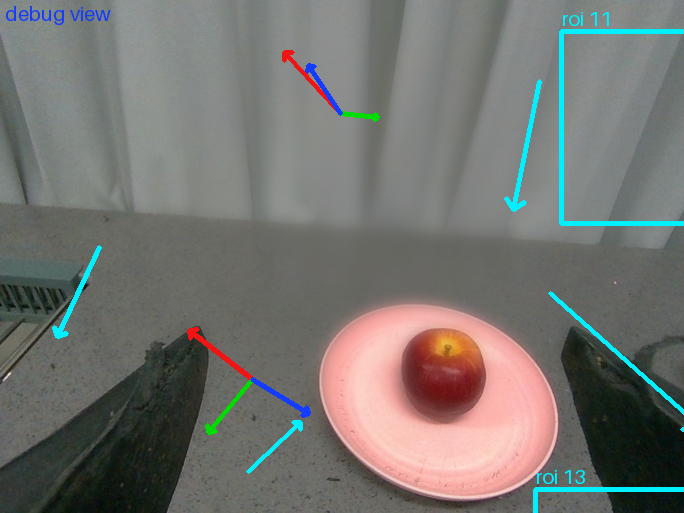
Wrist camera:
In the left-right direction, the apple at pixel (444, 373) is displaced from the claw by 78mm right.
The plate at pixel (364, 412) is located 328mm from the end effector's fingertips.
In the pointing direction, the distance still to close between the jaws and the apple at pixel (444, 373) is 191mm.
